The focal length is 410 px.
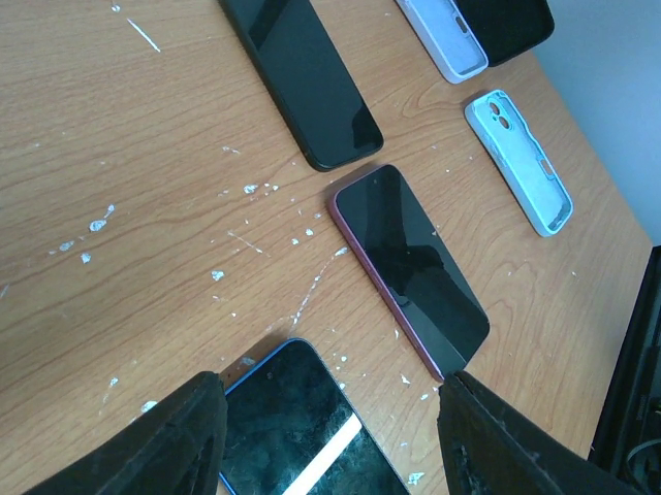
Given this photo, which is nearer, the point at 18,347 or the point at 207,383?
the point at 207,383

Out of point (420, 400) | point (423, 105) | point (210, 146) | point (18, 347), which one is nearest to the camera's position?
point (18, 347)

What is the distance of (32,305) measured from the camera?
0.162 meters

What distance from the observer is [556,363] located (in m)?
0.342

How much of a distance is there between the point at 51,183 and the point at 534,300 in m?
0.361

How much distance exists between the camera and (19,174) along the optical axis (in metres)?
0.174

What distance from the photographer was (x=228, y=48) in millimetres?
258

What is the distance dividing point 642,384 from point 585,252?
0.459 feet

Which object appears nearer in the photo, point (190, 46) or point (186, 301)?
point (186, 301)

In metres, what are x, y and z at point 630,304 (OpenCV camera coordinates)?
(0.345, 0.064, 0.454)

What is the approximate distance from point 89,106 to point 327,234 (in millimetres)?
145

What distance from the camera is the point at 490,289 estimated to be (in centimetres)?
32.5

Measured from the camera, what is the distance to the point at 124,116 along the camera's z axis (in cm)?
20.7

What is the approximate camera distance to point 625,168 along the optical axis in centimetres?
55.8

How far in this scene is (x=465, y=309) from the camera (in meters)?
0.289

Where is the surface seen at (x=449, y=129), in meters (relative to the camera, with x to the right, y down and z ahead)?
(0.111, -0.109, 0.366)
